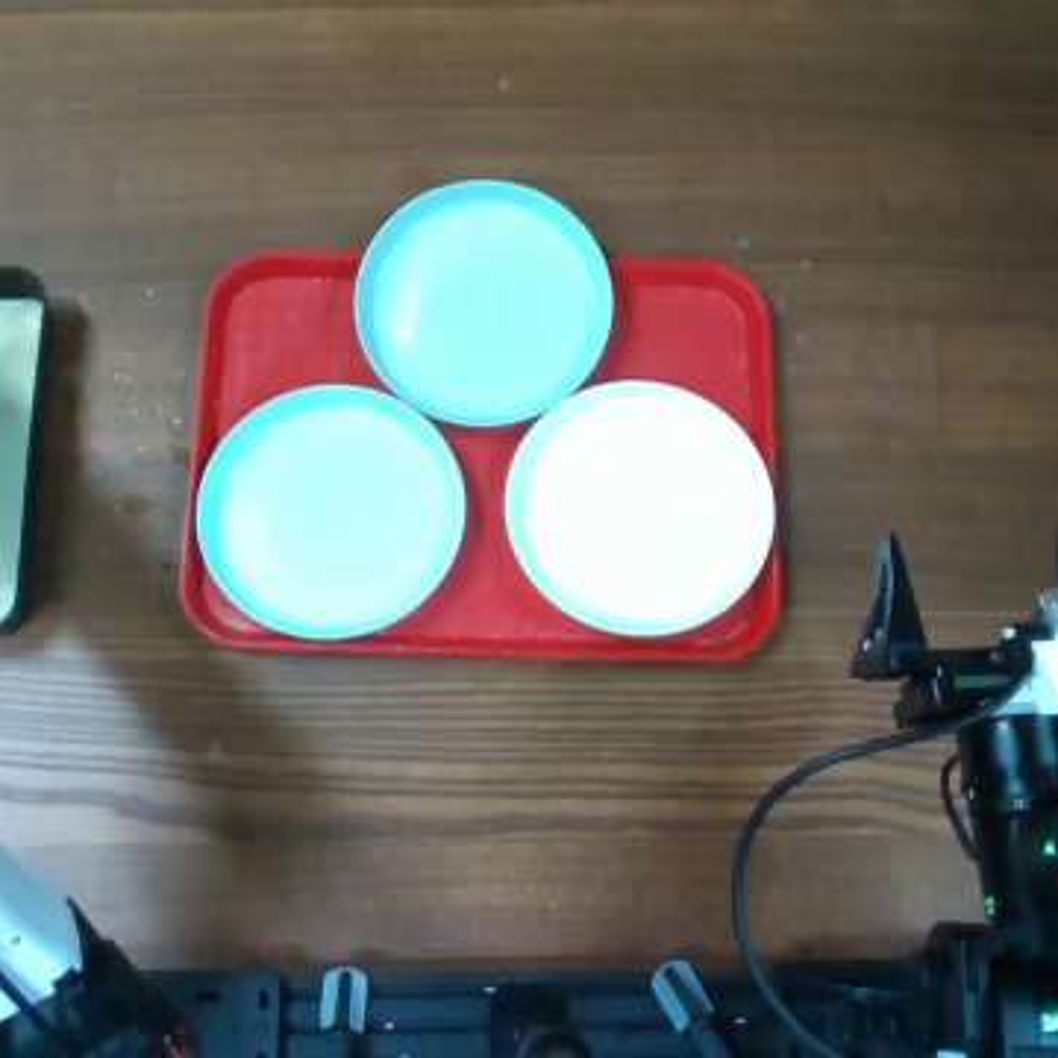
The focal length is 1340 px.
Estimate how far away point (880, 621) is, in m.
0.740
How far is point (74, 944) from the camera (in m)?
0.689
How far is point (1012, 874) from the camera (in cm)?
66.0
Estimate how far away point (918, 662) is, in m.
0.689
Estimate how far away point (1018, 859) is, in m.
0.636
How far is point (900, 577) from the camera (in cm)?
71.6
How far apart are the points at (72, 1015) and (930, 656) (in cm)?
47.0
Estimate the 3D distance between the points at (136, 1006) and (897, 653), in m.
0.438
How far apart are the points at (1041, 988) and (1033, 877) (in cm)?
5.8
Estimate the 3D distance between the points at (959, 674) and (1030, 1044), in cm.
17.6
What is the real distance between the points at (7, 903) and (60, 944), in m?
0.042
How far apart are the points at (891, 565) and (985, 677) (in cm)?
7.8
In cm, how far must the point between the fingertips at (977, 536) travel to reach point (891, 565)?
6.0
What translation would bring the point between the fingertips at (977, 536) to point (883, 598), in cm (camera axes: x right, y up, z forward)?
-5.3, -3.4, -0.4
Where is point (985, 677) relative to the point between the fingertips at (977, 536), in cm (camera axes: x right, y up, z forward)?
-2.0, -7.1, -6.4
